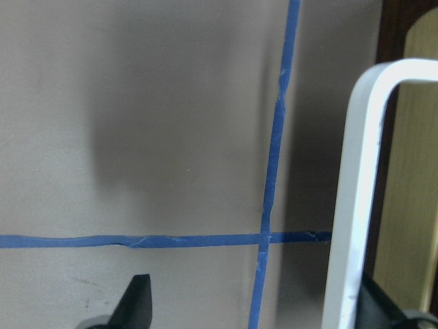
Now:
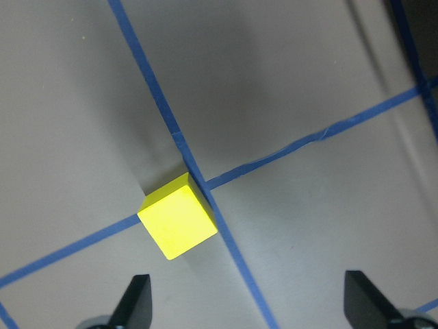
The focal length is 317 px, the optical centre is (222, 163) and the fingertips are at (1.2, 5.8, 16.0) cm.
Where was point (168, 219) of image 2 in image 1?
out of view
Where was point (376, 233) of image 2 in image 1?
out of view
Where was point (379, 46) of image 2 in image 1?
[242, 179]
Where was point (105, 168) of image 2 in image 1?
out of view
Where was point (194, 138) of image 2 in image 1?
out of view
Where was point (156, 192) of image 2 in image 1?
out of view
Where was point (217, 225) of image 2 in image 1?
out of view
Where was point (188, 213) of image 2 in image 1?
out of view
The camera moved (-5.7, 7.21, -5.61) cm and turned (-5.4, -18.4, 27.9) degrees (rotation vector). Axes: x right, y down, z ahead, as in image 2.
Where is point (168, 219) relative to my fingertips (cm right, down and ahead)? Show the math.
Same point in image 1: out of view, so can't triangulate
Estimated depth ≈ 26.8 cm
Right of the camera = (x − centre x) × depth ÷ focal length = (168 − 222) × 26.8 ÷ 317 = -4.6 cm
Down from the camera = (y − centre y) × depth ÷ focal length = (219 − 163) × 26.8 ÷ 317 = 4.7 cm
Offset = (right, down, depth) − fingertips = (-4.6, 4.7, 26.8) − (1.2, 5.8, 16.0) = (-5.8, -1.1, 10.8) cm
If I closed now, would that point be between the fingertips? no
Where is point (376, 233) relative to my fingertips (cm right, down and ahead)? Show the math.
Same point in image 1: out of view, so can't triangulate
Estimated depth ≈ 34.0 cm
Right of the camera = (x − centre x) × depth ÷ focal length = (376 − 222) × 34.0 ÷ 317 = 16.5 cm
Down from the camera = (y − centre y) × depth ÷ focal length = (233 − 163) × 34.0 ÷ 317 = 7.5 cm
Offset = (right, down, depth) − fingertips = (16.5, 7.5, 34.0) − (1.2, 5.8, 16.0) = (15.3, 1.7, 18.0) cm
If I closed now, would that point be between the fingertips? no
